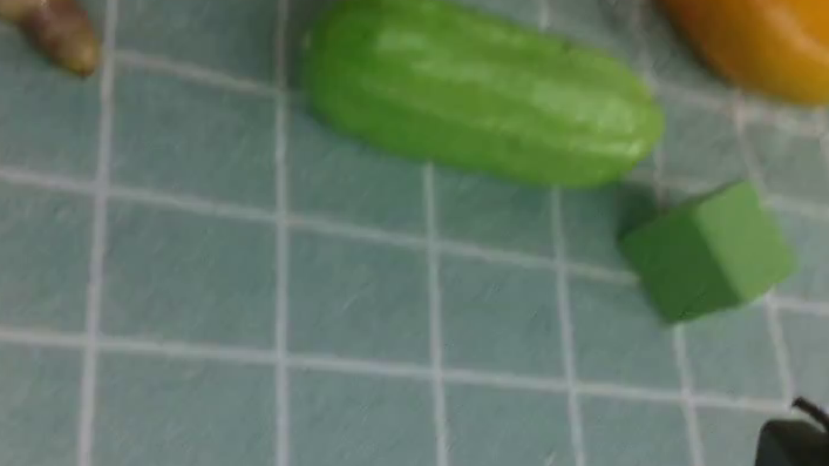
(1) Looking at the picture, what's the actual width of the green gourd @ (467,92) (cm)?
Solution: roughly 4.5 centimetres
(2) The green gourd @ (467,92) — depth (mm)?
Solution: 297 millimetres, roughly.
